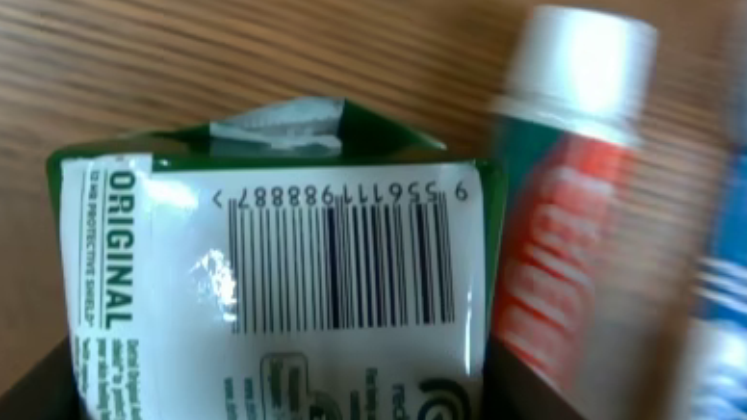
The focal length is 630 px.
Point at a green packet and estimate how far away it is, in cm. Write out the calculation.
Position in the image: (280, 232)
Edges: (63, 280), (491, 283)
Size in the image = sqrt((491 - 63)**2 + (283 - 280)**2) = 428 px
True size ~ 4.5 cm
Depth = focal length * true size / size in the image = 630 * 4.5 / 428 = 6.6 cm
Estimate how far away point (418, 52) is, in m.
0.125
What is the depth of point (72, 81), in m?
0.112
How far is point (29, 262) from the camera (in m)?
0.113
